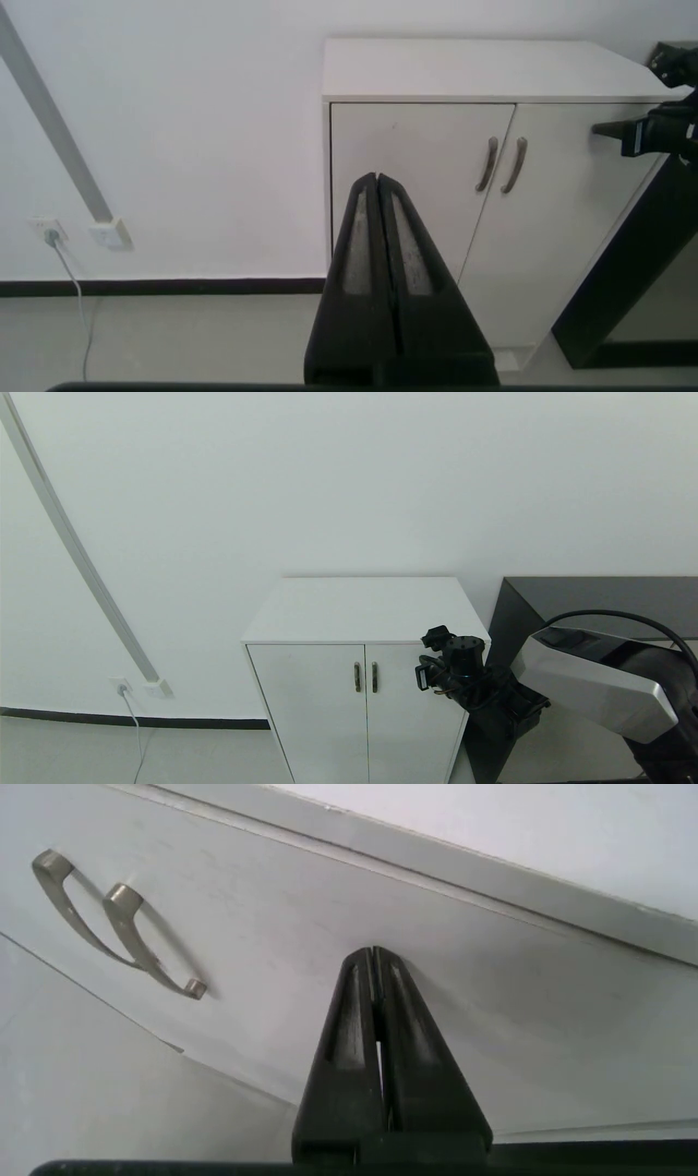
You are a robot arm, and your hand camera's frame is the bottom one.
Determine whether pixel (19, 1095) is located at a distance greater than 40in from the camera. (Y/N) N
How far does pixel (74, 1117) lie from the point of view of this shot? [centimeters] around 71.1cm
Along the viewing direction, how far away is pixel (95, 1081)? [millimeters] around 739mm
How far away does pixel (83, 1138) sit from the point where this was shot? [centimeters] around 69.7cm
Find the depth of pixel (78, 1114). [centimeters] around 71.3cm
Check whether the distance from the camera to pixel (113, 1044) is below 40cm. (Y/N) N
